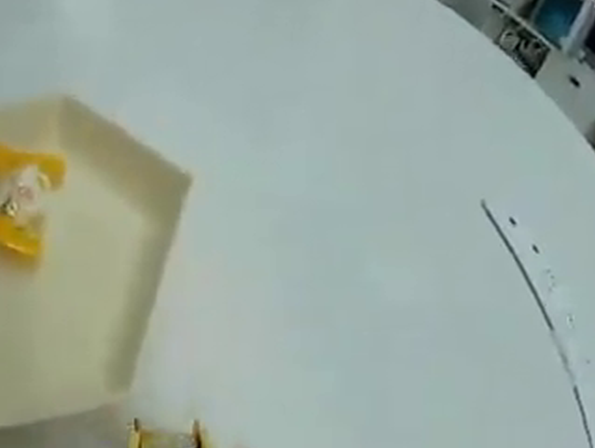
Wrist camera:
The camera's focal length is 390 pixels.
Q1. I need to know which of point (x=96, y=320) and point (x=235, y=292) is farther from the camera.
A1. point (x=235, y=292)

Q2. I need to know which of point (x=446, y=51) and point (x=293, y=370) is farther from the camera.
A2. point (x=446, y=51)

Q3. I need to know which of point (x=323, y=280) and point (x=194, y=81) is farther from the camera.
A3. point (x=194, y=81)

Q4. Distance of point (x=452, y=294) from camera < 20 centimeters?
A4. no

